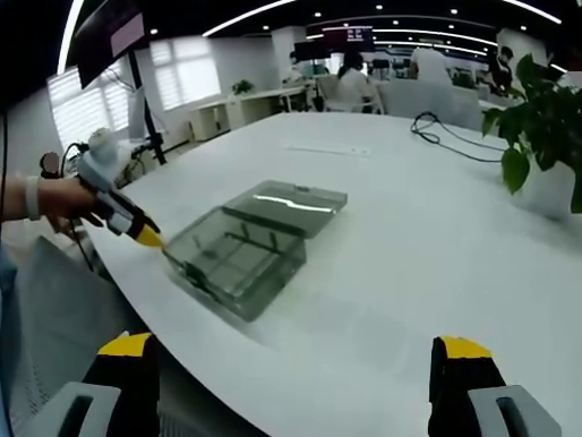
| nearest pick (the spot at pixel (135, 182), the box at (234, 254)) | box at (234, 254) |
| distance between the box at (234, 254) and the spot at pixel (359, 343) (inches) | 8.1 |
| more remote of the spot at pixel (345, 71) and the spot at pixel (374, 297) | spot at pixel (345, 71) |
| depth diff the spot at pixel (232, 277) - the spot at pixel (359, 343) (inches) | 3.7 |
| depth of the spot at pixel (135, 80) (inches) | 31.1 |
